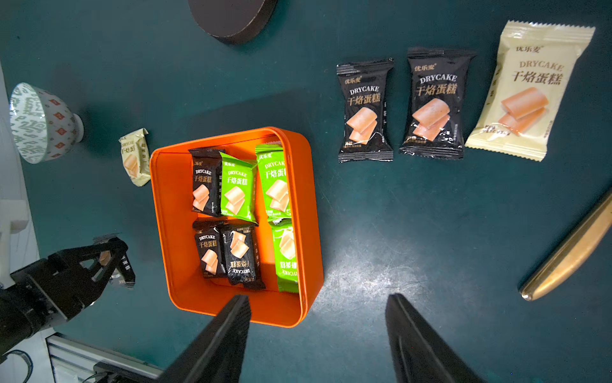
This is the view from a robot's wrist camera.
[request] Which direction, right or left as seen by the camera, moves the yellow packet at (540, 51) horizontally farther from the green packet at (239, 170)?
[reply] Right.
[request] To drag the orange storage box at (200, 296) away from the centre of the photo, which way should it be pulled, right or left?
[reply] Left.
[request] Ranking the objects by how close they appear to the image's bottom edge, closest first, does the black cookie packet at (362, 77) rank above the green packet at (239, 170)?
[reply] No.
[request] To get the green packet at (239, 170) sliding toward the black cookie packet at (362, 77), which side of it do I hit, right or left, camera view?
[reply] Left.
